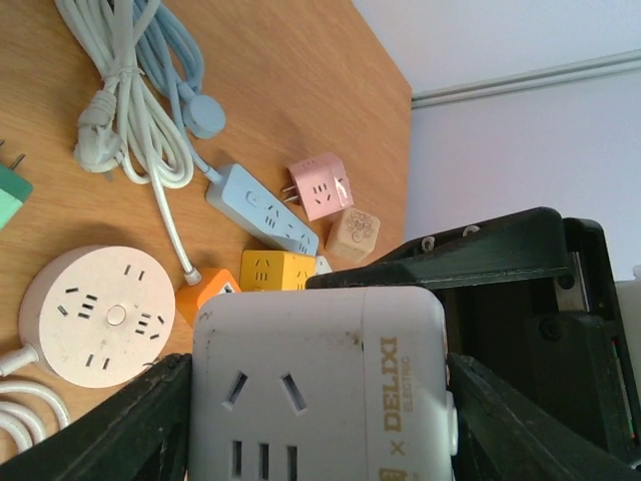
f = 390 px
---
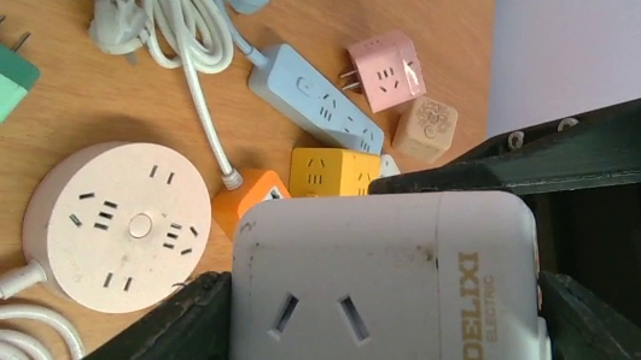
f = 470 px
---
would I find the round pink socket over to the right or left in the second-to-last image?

Left.

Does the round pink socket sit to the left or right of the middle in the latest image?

Left.

